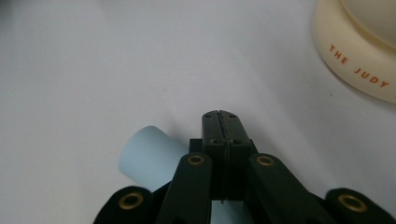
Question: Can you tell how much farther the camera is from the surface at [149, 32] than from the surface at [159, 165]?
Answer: 2.9 inches

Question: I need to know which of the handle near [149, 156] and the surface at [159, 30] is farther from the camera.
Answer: the surface at [159, 30]

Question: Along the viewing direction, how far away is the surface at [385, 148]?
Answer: 4.1 inches

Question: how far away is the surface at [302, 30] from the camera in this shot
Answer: 5.5 inches

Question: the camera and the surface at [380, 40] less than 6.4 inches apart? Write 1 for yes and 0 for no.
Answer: 1

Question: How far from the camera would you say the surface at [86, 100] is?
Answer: 6.2 inches

